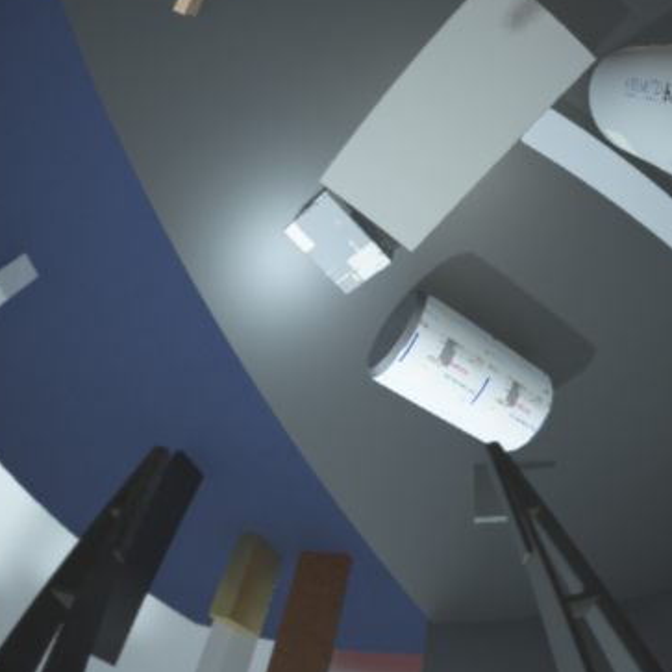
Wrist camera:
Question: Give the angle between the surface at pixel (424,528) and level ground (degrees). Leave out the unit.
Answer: 0

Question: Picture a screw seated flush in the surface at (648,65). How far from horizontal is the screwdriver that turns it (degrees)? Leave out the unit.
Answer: 0

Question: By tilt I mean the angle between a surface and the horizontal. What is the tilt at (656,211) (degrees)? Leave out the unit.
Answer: 0

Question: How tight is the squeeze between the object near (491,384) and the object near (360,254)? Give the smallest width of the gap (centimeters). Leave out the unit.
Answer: 2.6

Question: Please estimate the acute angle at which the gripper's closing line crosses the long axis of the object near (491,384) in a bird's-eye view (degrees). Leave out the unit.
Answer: 32

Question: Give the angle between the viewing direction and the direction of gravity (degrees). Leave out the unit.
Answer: 37

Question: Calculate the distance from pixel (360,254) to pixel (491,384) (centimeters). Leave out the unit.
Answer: 11.6

